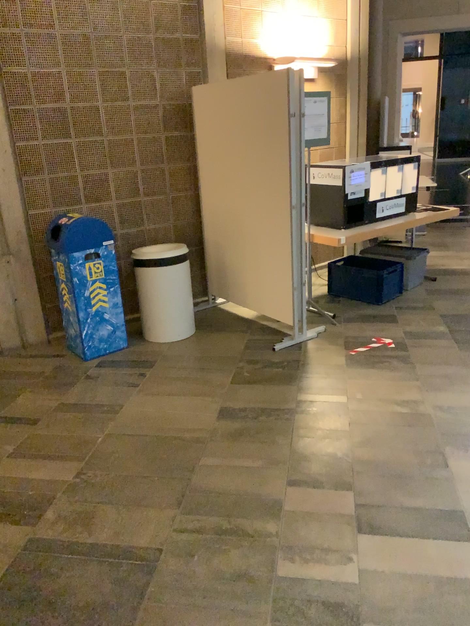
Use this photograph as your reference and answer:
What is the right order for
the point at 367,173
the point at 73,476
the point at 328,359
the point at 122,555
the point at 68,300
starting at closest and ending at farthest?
the point at 122,555
the point at 73,476
the point at 328,359
the point at 68,300
the point at 367,173

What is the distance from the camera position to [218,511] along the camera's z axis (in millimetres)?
2275

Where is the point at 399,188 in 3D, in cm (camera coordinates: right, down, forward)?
(149, -107, 471)

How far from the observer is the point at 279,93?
349 cm

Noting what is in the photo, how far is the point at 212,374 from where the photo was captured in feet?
11.8

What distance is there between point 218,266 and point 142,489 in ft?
8.48

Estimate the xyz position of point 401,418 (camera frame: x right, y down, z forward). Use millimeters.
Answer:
(929, 622, 2887)

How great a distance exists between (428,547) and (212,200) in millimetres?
3243

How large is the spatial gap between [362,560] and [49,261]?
10.4ft

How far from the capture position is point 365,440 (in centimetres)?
271

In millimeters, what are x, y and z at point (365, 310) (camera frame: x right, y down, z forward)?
(1139, 39, 4531)

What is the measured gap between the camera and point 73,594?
1908 mm

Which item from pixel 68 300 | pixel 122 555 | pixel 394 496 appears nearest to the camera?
pixel 122 555

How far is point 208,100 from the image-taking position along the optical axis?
13.8 ft

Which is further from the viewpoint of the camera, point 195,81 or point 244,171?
point 195,81

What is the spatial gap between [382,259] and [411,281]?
350 mm

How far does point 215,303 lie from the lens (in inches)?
191

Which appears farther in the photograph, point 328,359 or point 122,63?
point 122,63

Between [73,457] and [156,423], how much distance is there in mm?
501

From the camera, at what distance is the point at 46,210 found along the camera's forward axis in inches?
160

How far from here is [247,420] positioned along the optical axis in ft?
9.80

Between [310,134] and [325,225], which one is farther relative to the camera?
[325,225]

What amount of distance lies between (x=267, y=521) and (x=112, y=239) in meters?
2.82
